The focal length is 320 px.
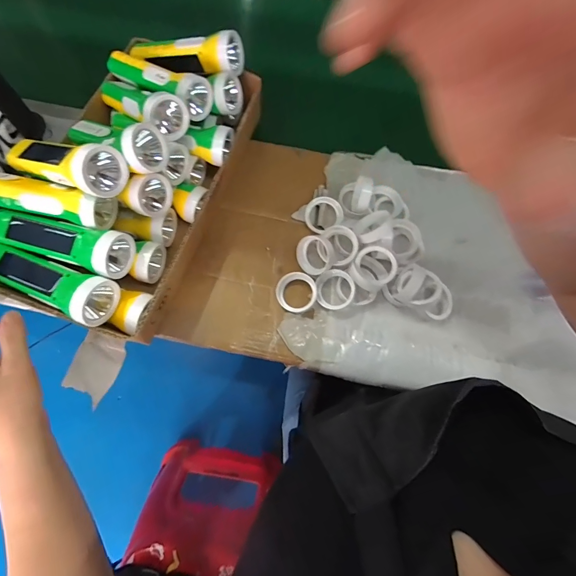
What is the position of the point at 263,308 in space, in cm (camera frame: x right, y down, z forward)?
(-3.5, 2.6, 44.0)

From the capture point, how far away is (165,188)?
38.0 cm

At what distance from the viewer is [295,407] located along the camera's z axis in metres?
0.58

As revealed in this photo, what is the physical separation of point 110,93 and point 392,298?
50.3cm

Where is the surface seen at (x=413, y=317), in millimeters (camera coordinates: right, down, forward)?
(169, 38, 450)

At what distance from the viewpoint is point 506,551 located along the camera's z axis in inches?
7.29

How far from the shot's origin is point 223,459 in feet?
2.96

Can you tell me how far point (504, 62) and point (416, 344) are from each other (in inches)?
14.85

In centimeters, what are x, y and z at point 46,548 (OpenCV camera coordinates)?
(-22.0, 23.4, 29.0)

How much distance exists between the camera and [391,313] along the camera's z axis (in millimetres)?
449

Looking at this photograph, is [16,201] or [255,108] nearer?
[16,201]

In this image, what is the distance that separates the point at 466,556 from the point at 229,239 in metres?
0.39

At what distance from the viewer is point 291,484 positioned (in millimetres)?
270

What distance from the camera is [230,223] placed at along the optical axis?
46.6 cm

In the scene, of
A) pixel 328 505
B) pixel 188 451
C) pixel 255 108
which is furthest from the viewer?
pixel 188 451

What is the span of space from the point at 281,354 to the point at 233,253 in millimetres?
158

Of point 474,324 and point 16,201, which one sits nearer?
point 16,201

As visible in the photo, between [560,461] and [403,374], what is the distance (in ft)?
0.73

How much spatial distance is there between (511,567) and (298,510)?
12.7cm

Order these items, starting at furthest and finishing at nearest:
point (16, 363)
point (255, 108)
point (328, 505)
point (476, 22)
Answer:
point (255, 108) > point (16, 363) > point (328, 505) > point (476, 22)

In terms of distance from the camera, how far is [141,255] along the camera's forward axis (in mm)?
377

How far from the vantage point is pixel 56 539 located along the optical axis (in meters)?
0.30
